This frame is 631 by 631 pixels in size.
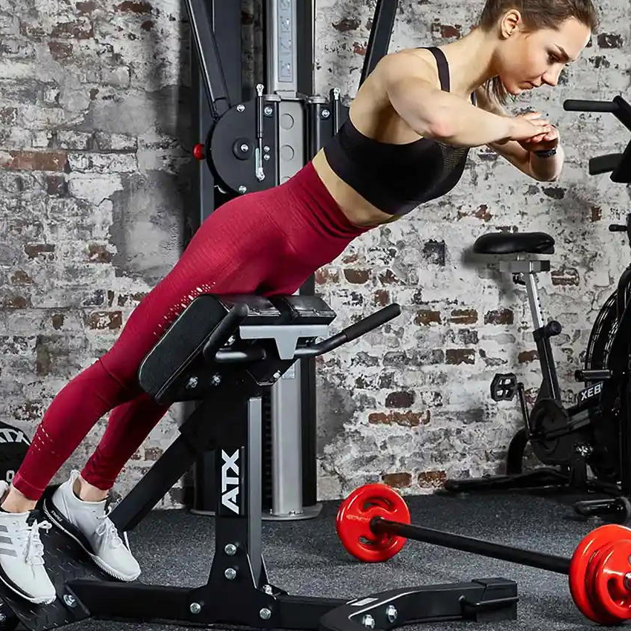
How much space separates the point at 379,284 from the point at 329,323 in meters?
2.28

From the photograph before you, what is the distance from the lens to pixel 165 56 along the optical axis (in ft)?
13.7

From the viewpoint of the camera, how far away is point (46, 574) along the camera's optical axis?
7.83ft

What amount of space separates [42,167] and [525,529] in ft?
7.25

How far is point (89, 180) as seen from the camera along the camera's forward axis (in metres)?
4.06

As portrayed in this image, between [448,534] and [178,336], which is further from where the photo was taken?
[448,534]

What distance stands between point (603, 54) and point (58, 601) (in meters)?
3.61

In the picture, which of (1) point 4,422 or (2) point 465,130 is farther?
(1) point 4,422

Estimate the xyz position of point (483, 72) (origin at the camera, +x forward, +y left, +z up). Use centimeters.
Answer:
(228, -36, 53)

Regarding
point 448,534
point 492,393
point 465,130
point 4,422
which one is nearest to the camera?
point 465,130

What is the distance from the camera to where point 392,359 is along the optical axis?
4468mm

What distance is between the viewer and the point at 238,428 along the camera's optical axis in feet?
7.30

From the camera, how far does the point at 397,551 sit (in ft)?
10.3

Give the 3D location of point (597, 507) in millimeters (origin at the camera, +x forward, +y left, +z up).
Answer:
(3617, -961, -655)

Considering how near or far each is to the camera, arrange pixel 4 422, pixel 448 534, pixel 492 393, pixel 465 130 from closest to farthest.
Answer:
pixel 465 130 < pixel 448 534 < pixel 4 422 < pixel 492 393

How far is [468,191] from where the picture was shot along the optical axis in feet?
15.0

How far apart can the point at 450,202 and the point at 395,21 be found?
80cm

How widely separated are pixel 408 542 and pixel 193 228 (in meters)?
1.52

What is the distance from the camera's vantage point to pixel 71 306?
13.2 feet

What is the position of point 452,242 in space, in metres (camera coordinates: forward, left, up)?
(4.55, -0.59, 0.32)

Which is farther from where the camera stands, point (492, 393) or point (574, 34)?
point (492, 393)

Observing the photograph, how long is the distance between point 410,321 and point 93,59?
1671 mm

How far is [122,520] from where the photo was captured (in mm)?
2494
